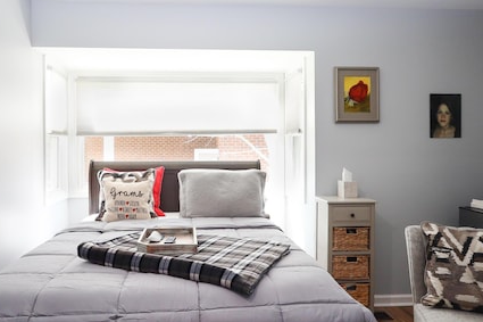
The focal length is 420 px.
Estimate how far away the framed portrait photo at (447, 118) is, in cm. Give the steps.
Opposite edges: (445, 93), (445, 138)
Real size ≈ 37.8 cm
Apparent size = 138 − 93 = 45 px
Depth = focal length × real size ÷ apparent size = 420 × 37.8 ÷ 45 = 352.8 cm
